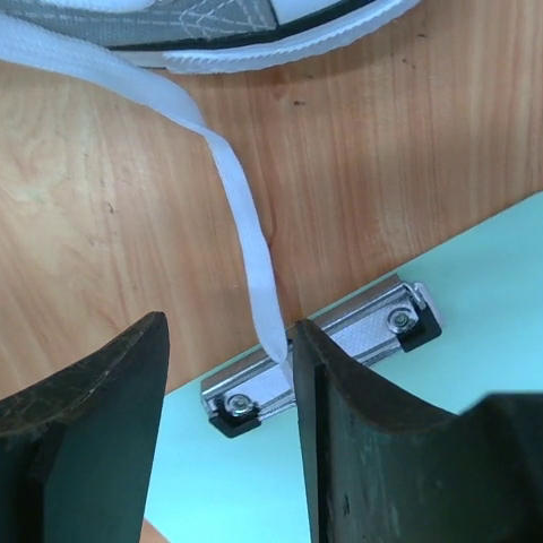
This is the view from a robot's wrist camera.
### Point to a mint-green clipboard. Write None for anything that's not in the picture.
(497, 339)

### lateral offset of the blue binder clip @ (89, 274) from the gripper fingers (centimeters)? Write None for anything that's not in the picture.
None

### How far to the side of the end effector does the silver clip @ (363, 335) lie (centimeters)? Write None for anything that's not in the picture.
right: 4.9 cm

